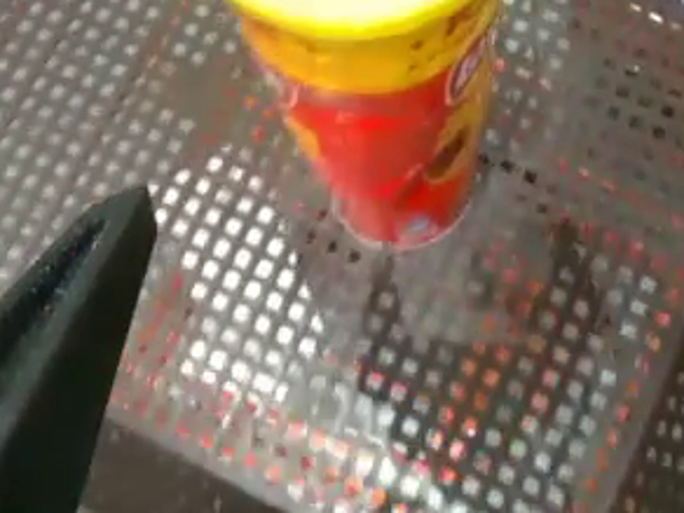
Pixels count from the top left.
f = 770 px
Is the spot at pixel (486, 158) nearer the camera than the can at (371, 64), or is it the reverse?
can at (371, 64)
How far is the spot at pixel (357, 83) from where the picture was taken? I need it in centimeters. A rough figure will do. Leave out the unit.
16
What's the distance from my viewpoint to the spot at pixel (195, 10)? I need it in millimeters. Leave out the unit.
361
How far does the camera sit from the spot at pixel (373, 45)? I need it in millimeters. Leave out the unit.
140
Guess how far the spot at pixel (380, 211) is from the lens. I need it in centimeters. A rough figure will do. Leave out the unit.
27
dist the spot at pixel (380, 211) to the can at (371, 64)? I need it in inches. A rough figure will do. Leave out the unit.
5
